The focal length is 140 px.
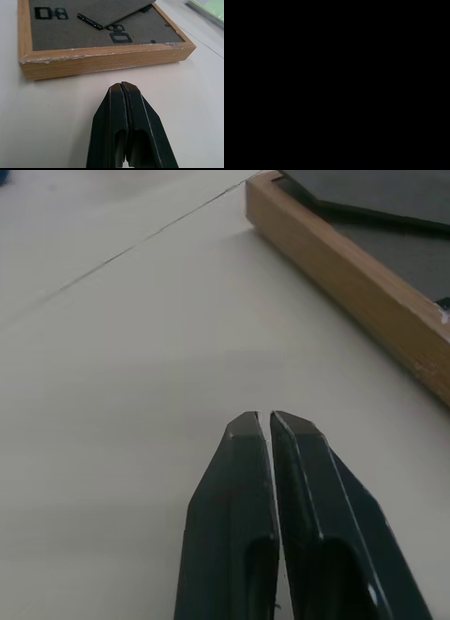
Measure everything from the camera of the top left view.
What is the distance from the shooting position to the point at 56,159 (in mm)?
88

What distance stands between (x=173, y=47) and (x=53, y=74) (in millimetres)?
121

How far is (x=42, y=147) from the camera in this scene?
9.0 cm

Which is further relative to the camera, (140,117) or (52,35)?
(52,35)

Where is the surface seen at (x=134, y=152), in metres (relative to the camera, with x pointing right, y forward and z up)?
(0.011, 0.062, -0.031)

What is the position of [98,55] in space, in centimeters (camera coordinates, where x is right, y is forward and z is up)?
(-0.9, 11.2, 2.3)

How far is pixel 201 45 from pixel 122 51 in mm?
184

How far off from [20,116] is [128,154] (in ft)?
0.262

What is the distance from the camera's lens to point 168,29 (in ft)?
0.558

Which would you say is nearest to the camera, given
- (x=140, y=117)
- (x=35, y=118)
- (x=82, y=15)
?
(x=140, y=117)

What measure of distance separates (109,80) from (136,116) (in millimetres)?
78

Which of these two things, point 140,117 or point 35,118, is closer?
point 140,117

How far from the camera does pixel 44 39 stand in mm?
109

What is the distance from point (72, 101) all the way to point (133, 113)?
0.208 ft

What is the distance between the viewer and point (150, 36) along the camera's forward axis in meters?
0.149

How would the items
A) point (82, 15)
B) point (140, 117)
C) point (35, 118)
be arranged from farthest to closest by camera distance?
point (82, 15) → point (35, 118) → point (140, 117)

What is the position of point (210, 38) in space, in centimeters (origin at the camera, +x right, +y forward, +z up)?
(18.7, 25.3, 8.4)

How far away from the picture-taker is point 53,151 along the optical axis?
0.090m

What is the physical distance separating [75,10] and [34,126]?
117 mm

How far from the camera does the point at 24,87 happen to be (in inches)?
4.30

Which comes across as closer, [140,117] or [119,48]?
[140,117]

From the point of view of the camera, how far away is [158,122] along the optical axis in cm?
6.3

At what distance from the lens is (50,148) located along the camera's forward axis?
91 mm
